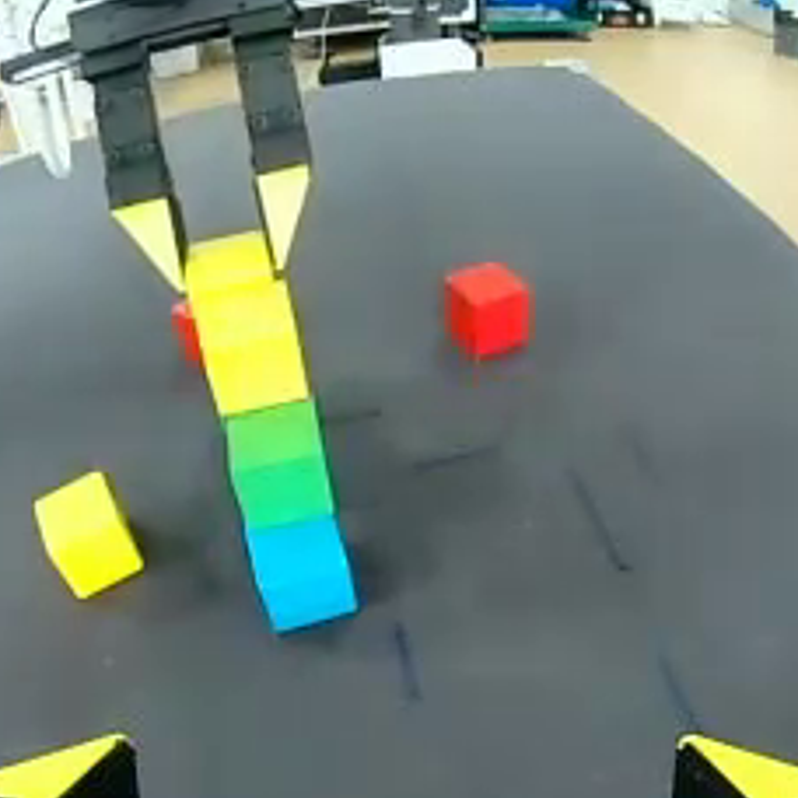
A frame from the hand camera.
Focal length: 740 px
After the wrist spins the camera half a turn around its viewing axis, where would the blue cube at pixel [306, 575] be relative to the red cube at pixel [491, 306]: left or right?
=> right
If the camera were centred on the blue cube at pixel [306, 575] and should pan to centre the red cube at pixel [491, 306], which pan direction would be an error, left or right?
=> left
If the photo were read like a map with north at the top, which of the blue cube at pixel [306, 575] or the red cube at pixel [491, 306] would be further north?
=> the red cube
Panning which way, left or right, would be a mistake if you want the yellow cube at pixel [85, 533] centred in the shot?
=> right
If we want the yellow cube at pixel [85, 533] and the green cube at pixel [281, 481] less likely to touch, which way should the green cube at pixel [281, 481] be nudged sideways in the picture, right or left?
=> right
